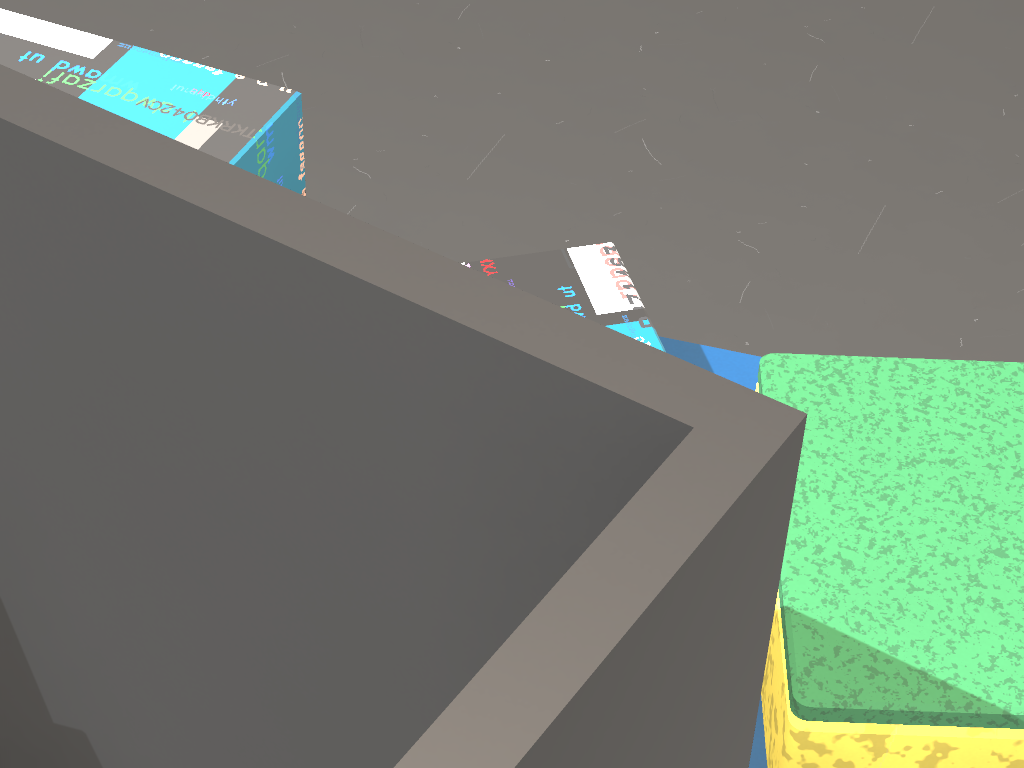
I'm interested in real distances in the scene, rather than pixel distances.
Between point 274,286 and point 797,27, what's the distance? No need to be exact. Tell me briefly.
I'd say 183 cm.

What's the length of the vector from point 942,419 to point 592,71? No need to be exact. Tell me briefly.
It comes to 156 cm.

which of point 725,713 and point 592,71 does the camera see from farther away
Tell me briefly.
The more distant is point 592,71.

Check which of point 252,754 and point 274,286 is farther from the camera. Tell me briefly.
Point 252,754 is further away.

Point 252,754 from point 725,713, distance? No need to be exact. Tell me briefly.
Roughly 11 cm.

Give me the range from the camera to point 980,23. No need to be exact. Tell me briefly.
Looks like 206 cm.

